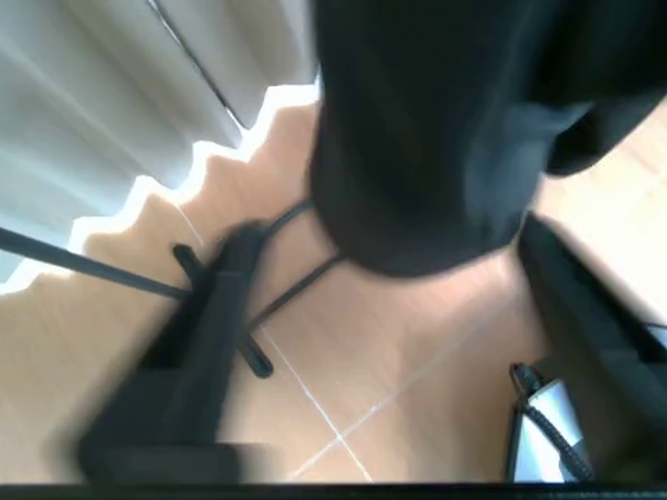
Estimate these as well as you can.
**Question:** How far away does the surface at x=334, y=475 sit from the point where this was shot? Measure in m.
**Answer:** around 1.014 m

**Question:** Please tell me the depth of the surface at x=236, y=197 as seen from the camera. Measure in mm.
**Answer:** around 1256 mm

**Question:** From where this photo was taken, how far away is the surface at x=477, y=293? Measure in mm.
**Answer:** around 1071 mm

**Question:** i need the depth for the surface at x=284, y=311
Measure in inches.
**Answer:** around 45.3 in

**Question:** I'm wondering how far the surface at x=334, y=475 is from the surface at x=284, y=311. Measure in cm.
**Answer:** around 39.9 cm

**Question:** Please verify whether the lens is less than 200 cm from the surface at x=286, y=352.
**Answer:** yes

